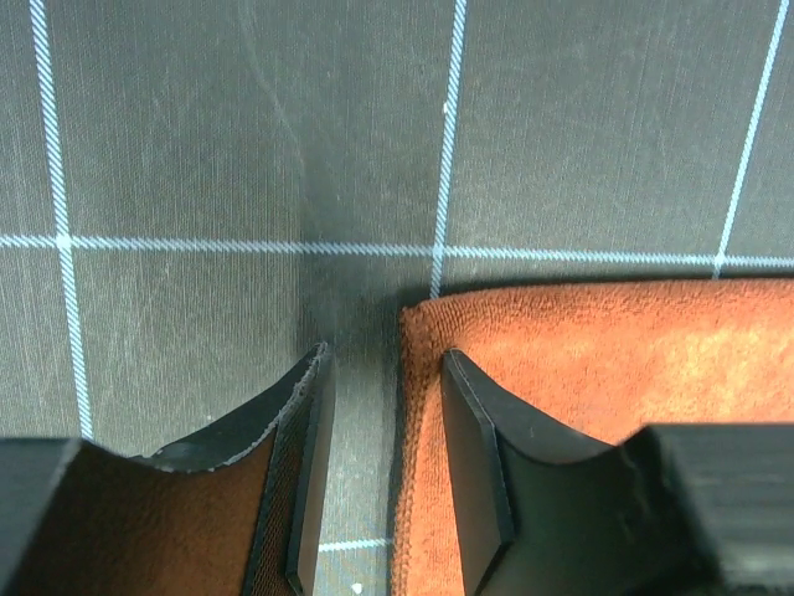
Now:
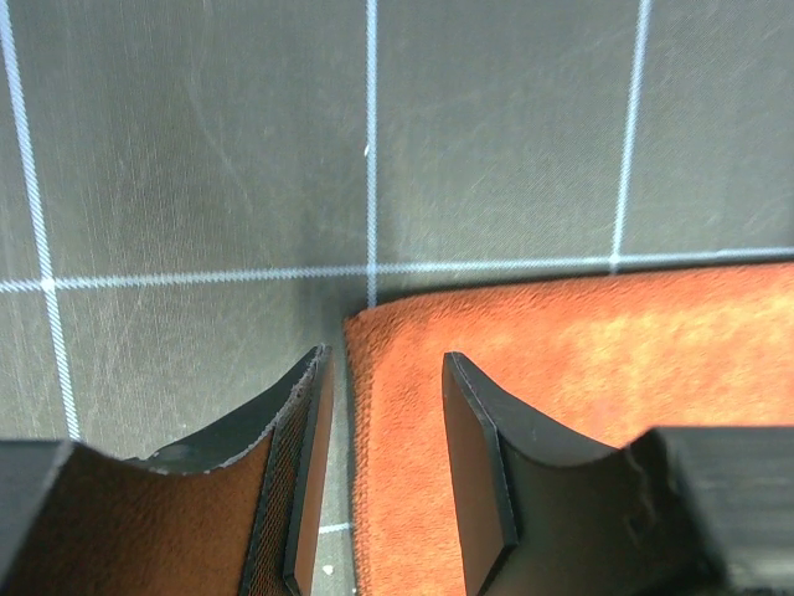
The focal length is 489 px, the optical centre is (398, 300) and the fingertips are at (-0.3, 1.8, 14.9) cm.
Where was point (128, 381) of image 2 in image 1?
[148, 361]
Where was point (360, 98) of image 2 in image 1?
[444, 42]
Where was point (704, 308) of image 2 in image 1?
out of view
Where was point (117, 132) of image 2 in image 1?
[153, 64]
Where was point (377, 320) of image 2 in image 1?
[443, 313]
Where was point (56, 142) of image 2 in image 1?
[81, 70]
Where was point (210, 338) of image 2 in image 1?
[245, 318]
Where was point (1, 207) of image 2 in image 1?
[14, 146]
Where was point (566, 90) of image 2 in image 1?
[689, 49]
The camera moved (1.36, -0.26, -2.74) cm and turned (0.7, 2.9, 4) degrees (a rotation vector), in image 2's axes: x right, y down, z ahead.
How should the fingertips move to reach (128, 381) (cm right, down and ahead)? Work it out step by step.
Match in image 1: (148, 361)
Lens distortion: small
With the camera's turn undone = (148, 361) rotated by (-0.7, -2.9, -4) degrees = (121, 388)
Shift in x = 121 − 128 = -7 px, too small to triangulate
Estimated depth ≈ 16.6 cm
Right of the camera = (x − centre x) × depth / focal length = (128 − 398) × 16.6 / 489 = -9.2 cm
Down from the camera = (y − centre y) × depth / focal length = (381 − 300) × 16.6 / 489 = 2.7 cm
Offset = (right, down, depth) − fingertips = (-9.2, 2.7, 16.6) − (-0.3, 1.8, 14.9) = (-8.9, 0.9, 1.7) cm
Between the fingers? no
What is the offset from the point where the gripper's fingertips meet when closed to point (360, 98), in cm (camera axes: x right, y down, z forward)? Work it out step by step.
Match in image 1: (444, 42)
Lens distortion: small
With the camera's turn undone = (444, 42) rotated by (-0.7, -2.9, -4) degrees = (401, 49)
Shift in y = 49 − 98 = -49 px
Pixels from centre = 49 − 300 = -251 px
Depth = (focal length × move down − pixels from centre × move ahead) / shift = (489 × (-0.26) − (-251) × (-2.74)) / (-49) = (-127.14 − 687.74) / (-49) = -814.88 / (-49) = 16.6 cm
Right of the camera = (x − centre x) × depth / focal length = (360 − 398) × 16.6 / 489 = -1.3 cm
Down from the camera = (y − centre y) × depth / focal length = (98 − 300) × 16.6 / 489 = -6.9 cm
Offset = (right, down, depth) − fingertips = (-1.3, -6.9, 16.6) − (-0.3, 1.8, 14.9) = (-1.0, -8.7, 1.7) cm
Between the fingers? no
